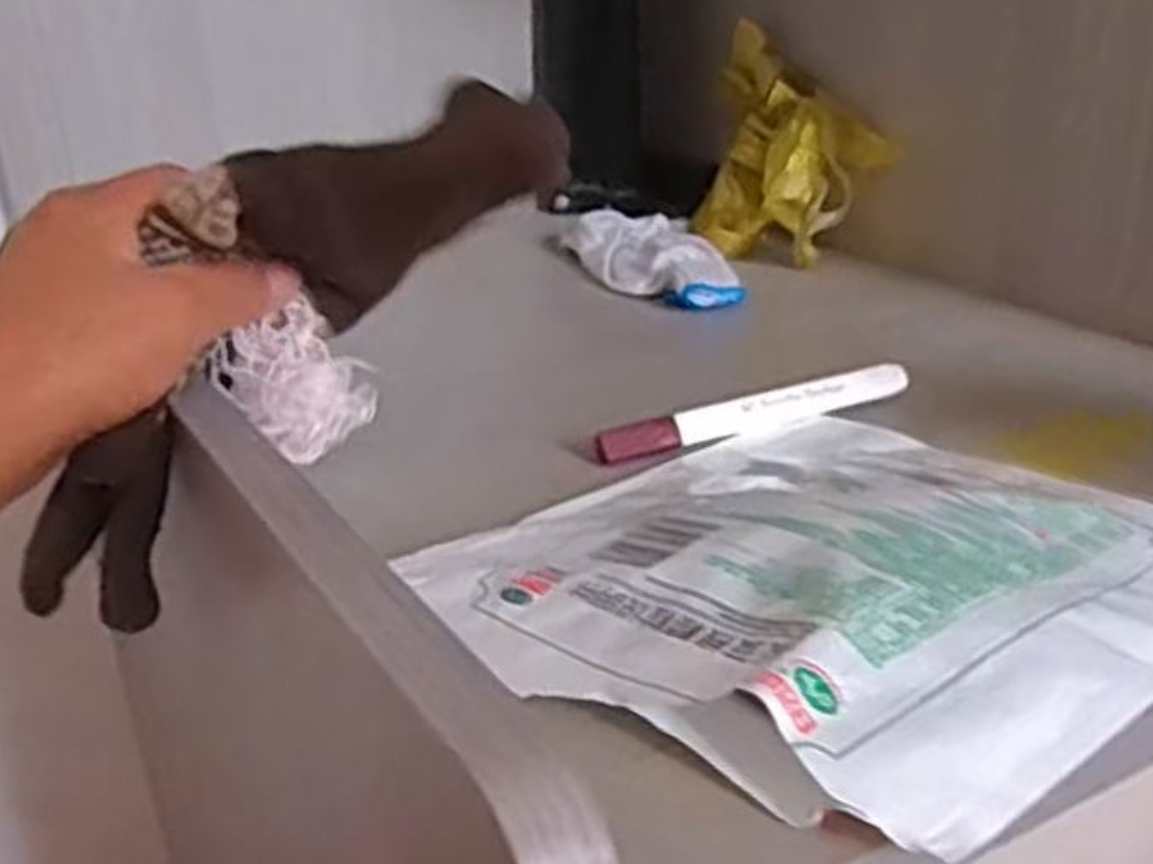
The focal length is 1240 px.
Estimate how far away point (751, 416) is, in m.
0.45
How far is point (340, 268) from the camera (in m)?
0.38
